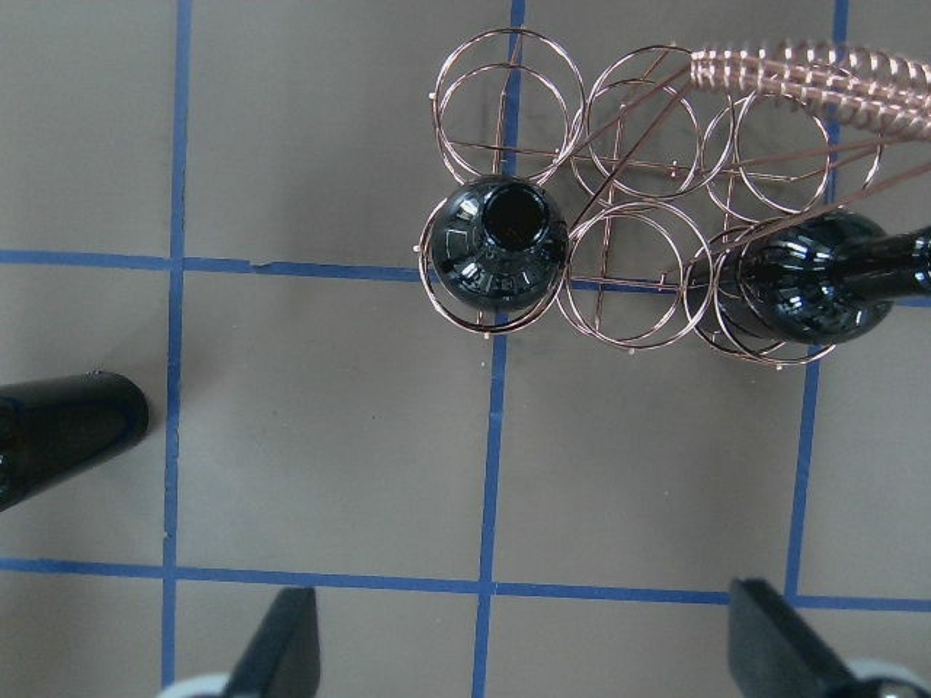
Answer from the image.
* **remaining stroke from the fingertips to the bottle located at (499, 239):** 9.8 centimeters
* **jaw alignment to the bottle located at (499, 239):** 0.1 centimeters left, then 9.1 centimeters up
